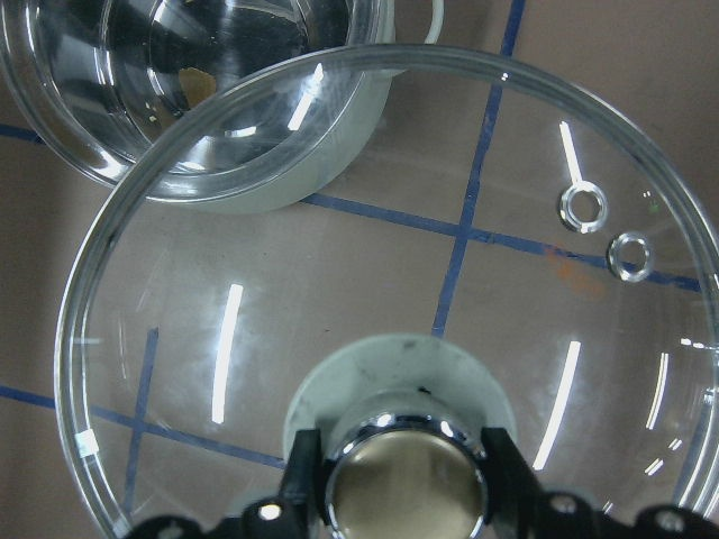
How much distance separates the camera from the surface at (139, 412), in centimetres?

47.6

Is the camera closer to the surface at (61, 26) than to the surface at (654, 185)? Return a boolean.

False

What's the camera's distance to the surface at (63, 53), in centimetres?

34.3

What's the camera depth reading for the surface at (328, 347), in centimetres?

45.4

